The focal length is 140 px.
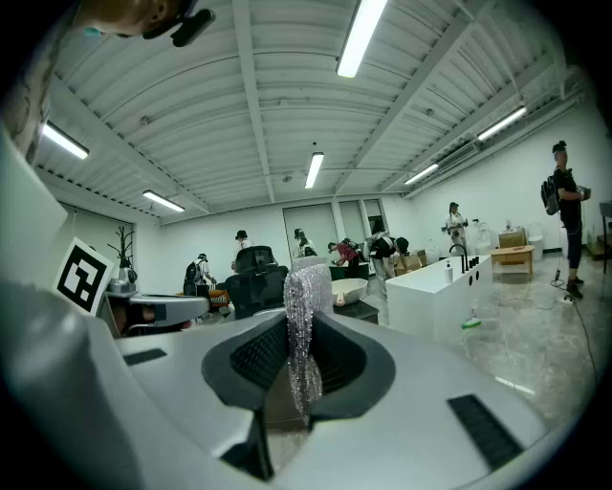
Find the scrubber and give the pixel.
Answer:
[308,287]

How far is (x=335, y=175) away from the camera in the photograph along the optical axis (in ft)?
11.361

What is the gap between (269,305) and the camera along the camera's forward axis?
1003mm

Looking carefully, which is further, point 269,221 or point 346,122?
point 269,221

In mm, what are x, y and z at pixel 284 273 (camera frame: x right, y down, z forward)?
(-169, 272, 1198)

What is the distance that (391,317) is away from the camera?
1488mm

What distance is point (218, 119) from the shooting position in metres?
1.316

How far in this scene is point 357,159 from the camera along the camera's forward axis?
8.937 feet

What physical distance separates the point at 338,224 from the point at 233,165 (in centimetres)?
324.9

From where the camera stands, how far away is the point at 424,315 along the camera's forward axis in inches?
39.22

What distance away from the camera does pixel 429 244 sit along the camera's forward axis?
4.028 metres

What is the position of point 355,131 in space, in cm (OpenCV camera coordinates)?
(84.4, -181.9, 198.3)

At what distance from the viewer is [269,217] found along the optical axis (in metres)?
4.106

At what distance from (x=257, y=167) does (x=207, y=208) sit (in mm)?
2114

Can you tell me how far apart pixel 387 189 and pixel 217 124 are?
4.952 metres

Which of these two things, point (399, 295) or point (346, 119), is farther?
point (346, 119)

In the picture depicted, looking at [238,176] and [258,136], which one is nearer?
[258,136]

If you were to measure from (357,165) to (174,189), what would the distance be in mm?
3816
